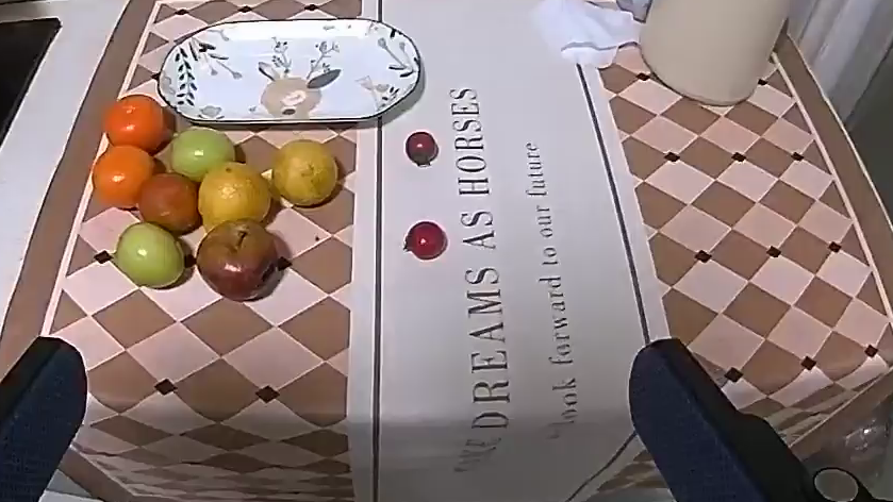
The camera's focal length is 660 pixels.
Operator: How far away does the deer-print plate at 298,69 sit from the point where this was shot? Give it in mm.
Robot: 704 millimeters.
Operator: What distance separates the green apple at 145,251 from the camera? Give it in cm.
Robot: 51.9 centimeters.
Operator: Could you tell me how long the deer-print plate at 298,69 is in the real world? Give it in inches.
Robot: 10.9 inches.
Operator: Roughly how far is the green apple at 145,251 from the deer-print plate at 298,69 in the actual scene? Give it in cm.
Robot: 27.6 centimeters.
